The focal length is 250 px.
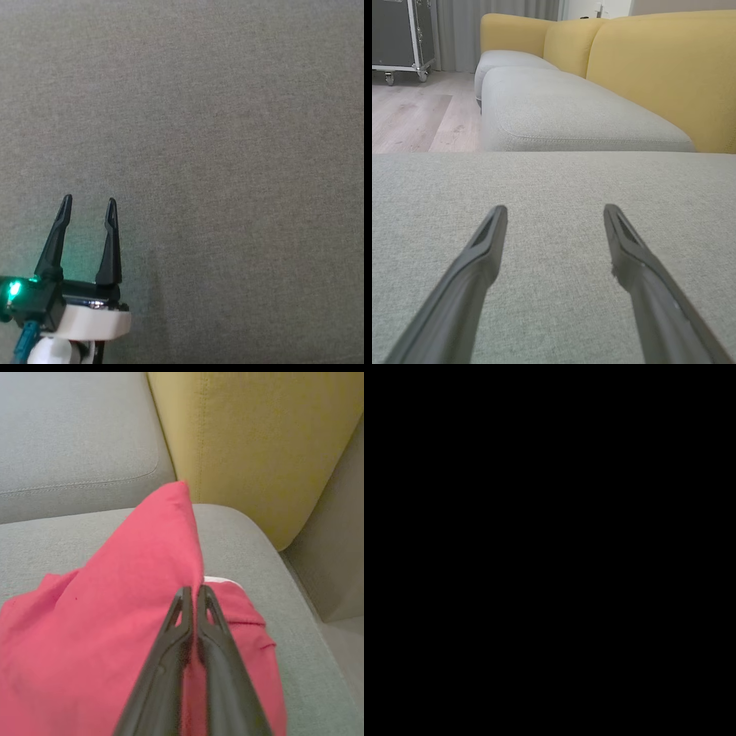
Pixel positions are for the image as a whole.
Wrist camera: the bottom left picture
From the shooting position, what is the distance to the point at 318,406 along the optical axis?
0.384m

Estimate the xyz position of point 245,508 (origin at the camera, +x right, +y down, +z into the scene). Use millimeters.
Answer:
(131, -93, 517)

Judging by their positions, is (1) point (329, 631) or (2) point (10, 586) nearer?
(2) point (10, 586)

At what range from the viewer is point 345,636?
0.633 meters

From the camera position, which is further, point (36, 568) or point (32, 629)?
point (36, 568)

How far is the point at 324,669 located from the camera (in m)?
0.188

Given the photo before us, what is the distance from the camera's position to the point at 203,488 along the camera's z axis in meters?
0.482

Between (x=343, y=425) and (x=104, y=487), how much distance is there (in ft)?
1.404

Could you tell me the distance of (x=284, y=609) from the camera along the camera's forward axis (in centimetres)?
23.1

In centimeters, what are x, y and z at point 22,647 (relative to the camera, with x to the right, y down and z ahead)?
(-11.7, 6.9, 18.0)

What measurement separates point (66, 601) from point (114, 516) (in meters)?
0.213

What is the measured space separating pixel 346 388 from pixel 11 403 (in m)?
0.712

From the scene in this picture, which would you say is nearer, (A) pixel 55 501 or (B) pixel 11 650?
(B) pixel 11 650

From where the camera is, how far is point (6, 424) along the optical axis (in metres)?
0.555

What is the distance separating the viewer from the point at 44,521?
36.8cm

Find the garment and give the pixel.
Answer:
[109, 624]

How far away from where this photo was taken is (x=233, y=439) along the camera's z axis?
40.6 centimetres

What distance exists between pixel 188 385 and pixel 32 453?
1.042 ft
